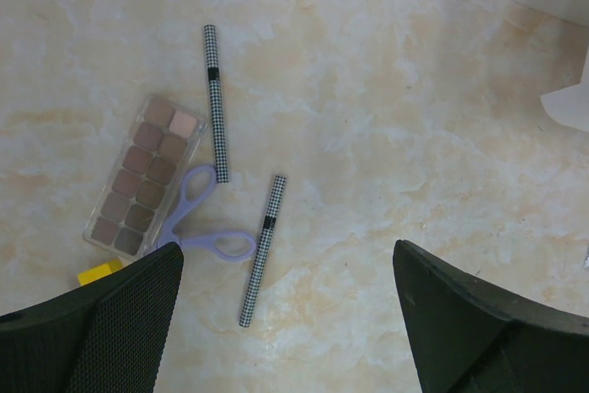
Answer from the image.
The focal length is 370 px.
- Is the nude palette most distant from the right or left edge of the photo?
= right
- A card covers exactly one half of the image, right or left. Which half must it be if the nude palette is showing?
= right
